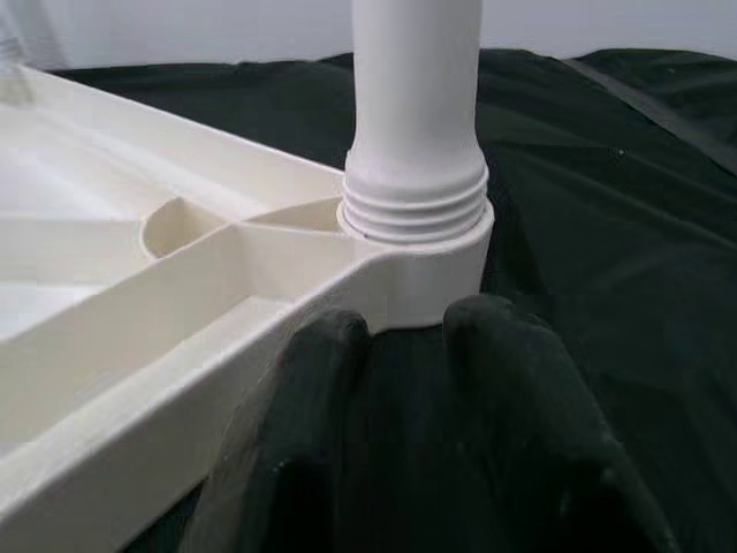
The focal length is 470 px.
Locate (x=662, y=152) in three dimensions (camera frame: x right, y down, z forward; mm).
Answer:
(190, -77, 298)

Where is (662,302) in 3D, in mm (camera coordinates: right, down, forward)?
(111, 12, 174)

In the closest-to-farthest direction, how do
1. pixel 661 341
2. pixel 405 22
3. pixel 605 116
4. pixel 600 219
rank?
pixel 405 22
pixel 661 341
pixel 600 219
pixel 605 116

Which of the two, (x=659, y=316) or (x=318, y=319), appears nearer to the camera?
(x=318, y=319)

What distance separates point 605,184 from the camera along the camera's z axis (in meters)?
0.256

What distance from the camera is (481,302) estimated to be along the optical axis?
91mm

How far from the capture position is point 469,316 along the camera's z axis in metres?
0.088

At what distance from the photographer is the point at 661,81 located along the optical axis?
0.410 meters

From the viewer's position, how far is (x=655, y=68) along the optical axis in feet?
1.376

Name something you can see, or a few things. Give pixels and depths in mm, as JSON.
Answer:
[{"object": "corner socket", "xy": [420, 260], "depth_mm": 141}]

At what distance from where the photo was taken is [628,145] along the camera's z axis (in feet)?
0.996

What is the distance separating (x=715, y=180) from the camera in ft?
0.871

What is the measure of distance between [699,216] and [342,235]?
0.633ft

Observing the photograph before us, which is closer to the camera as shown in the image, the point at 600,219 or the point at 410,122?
the point at 410,122

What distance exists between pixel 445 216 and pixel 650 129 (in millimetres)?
276

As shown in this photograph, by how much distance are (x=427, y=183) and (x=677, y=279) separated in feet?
0.405

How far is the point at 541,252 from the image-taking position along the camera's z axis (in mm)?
205

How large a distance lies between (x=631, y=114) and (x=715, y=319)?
0.825 ft
